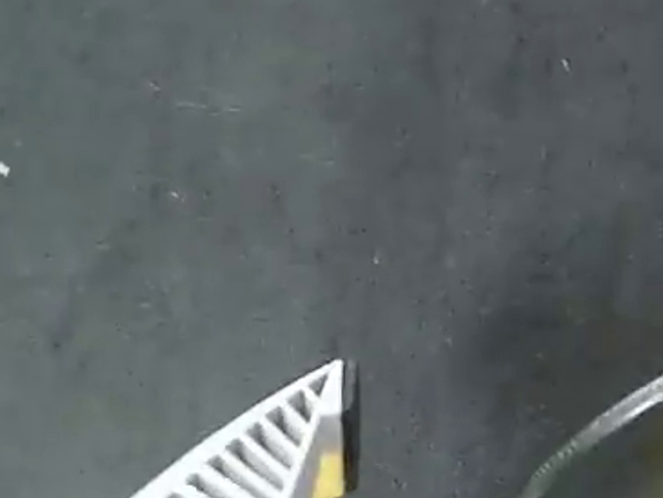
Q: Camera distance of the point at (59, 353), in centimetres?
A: approx. 17.0 centimetres
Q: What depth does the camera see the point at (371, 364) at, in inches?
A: approx. 6.0 inches
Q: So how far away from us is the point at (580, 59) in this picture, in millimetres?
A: approx. 143 millimetres
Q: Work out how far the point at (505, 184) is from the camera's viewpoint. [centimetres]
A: approx. 14.6 centimetres
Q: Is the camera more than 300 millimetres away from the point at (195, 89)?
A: nope
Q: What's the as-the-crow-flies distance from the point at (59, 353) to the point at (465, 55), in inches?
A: approx. 3.9 inches
